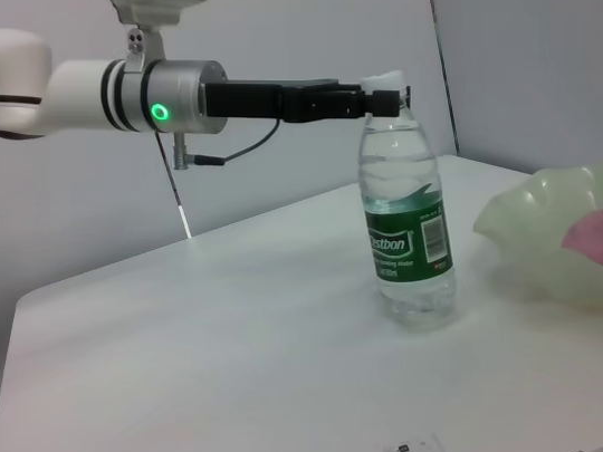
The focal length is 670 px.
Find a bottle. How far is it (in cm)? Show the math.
Position in the image: (399, 178)
Edges: (381, 76), (426, 327)
Apparent size = sqrt((426 - 381)^2 + (327 - 76)^2) = 255 px
Real size ≈ 19.3 cm
Depth = focal length * real size / apparent size = 670 * 19.3 / 255 = 50.7 cm
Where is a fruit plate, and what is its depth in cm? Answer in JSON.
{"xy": [527, 220], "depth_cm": 58.1}
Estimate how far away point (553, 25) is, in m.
0.697
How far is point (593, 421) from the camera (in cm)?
37.4
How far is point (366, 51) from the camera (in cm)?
90.6
